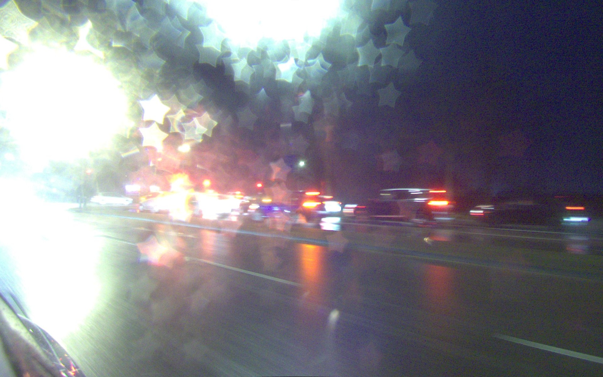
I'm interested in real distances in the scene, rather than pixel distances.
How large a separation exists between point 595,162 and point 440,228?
60.6 ft

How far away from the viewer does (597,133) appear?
2316 centimetres

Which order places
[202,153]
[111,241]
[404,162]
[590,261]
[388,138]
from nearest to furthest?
[590,261] < [111,241] < [404,162] < [388,138] < [202,153]

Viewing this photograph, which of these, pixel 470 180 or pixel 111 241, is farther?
pixel 470 180

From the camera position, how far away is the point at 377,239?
28.8 ft

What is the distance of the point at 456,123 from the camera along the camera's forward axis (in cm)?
2108

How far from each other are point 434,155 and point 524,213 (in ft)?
29.4

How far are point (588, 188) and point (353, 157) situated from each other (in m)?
18.8

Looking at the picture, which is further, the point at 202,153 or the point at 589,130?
the point at 202,153

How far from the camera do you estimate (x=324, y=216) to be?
1400 cm

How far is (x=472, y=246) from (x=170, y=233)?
972cm

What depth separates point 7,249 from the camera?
8500 mm

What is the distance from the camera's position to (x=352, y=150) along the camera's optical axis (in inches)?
1159

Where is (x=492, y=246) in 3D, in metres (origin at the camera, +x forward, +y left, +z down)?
(7.47, -4.66, 1.37)

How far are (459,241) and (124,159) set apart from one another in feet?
93.3

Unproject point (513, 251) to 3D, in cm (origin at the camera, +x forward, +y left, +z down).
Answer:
(677, -468, 135)

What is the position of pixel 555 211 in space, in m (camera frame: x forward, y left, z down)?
(13.17, -10.89, 0.97)

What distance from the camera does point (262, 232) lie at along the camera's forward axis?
35.4 feet

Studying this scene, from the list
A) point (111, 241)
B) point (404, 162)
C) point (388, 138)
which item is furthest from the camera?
point (388, 138)

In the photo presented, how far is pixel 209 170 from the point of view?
4508 centimetres

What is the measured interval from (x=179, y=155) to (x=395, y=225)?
112 ft

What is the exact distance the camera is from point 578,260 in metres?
5.97

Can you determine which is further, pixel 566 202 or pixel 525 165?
pixel 525 165
